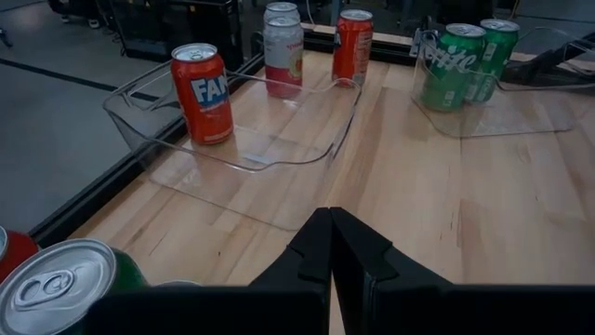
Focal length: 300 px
- The green can @ <457, 52> stays where it is. Does the silver can @ <50, 289> need to move up or down in the image to get there?
- up
- To land on the silver can @ <50, 289>, should the red can @ <197, 63> move up or down on screen?
- down
- Would the robot find the red can @ <197, 63> too wide for its fingers, which open to 13 cm?
- nope
- Imagine the robot picked up the silver can @ <50, 289> and placed it at the red can @ <197, 63>. Would it have moved the object closer to the camera or farther from the camera?
- farther
- Which horizontal direction does the red can @ <197, 63> take toward the green can @ <457, 52> in this image, right or left?
- right
